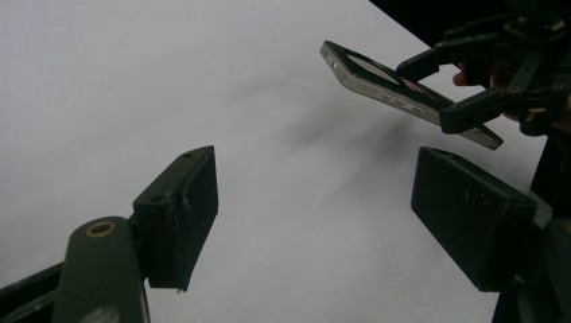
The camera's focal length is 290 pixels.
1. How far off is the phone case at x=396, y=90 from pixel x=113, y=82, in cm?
23.4
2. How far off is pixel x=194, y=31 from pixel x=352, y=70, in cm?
20.5
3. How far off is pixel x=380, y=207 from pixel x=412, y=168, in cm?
7.3
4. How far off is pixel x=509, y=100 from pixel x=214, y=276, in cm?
23.7
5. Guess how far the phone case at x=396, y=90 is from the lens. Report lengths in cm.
21.2
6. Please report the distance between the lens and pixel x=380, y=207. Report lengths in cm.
27.1
